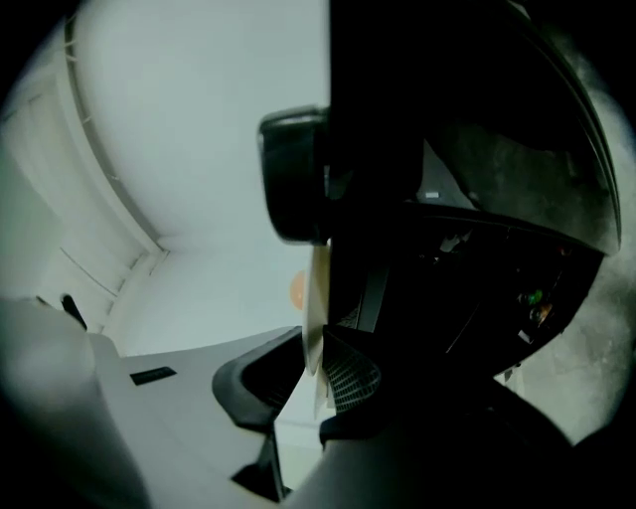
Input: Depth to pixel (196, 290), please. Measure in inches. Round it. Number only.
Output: 33
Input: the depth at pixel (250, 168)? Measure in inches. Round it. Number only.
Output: 25
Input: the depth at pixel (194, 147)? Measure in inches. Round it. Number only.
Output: 20
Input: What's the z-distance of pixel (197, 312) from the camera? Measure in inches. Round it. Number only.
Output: 30
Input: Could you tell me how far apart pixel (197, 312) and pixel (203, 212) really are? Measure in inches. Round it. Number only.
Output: 25
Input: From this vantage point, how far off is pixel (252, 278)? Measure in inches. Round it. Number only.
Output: 34
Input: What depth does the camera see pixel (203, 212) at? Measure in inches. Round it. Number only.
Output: 32
